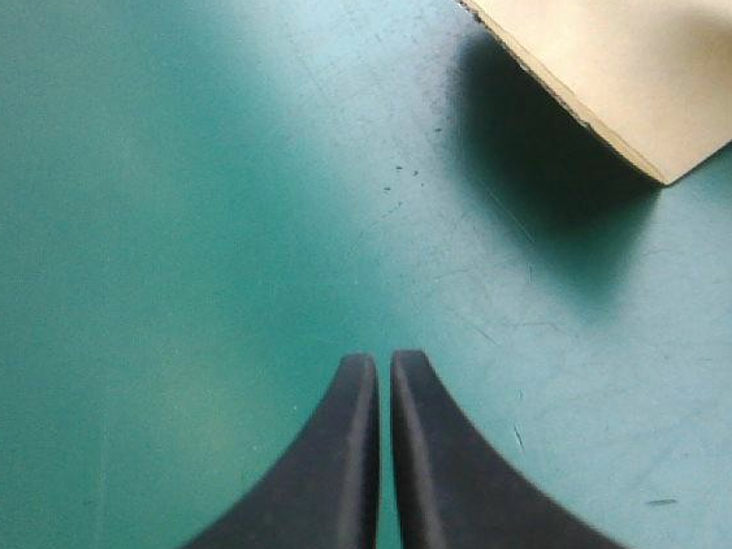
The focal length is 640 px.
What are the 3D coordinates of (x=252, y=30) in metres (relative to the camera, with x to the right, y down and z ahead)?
(-0.080, -0.173, 0.449)

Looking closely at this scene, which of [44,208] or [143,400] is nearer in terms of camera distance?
[143,400]

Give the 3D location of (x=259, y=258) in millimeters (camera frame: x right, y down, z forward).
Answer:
(-57, -9, 343)

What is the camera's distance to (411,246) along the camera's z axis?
31.4 cm

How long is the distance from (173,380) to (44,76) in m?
0.324

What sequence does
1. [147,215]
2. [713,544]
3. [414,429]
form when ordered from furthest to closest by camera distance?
[147,215]
[713,544]
[414,429]

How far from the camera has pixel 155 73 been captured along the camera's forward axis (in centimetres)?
46.2

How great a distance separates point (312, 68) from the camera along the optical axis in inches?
16.00

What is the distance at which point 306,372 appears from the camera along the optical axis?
300 millimetres

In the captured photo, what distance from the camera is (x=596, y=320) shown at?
26.6 centimetres

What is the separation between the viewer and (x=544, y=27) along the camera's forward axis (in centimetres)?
35.1

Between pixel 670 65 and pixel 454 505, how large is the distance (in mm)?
309

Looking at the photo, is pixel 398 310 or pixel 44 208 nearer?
pixel 398 310

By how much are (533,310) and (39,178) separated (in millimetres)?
349

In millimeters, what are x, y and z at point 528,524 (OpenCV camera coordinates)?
(16, 25, 67)

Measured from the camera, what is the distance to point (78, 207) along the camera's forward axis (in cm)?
41.5

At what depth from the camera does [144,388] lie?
32.7cm

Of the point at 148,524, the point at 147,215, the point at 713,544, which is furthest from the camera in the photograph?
the point at 147,215

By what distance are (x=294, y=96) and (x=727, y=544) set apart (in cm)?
31.6

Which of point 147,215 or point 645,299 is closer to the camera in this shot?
point 645,299

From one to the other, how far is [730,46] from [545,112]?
0.300 ft

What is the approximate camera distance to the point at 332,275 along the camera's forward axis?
0.322 meters

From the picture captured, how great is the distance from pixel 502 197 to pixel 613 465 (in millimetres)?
130
